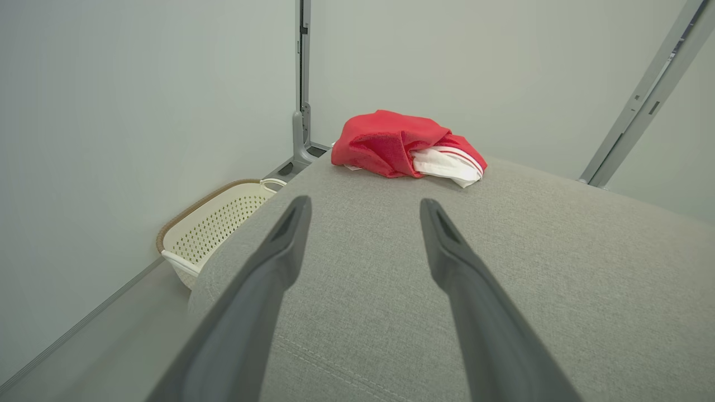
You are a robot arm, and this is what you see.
Give me the depth of the garment at x=385, y=143. Measure in centimetres. 39.1 centimetres
Tell me the distance from the camera to the spot at x=335, y=127. Measure in centimetres. 105.8 centimetres
Can you tell how far the spot at x=492, y=147 is from the camera? Measure in centimetres. 87.5 centimetres
What is the distance between the garment at x=385, y=143 and the spot at x=577, y=119, measured point to point? Measure in centimetres. 69.8 centimetres
How far is the spot at x=148, y=210 from me, looking through this camera? Measure in centimetres. 53.1 centimetres
How long would a straight line from the spot at x=492, y=147 to the spot at x=335, y=127 be? Measure in centimetres. 56.3 centimetres
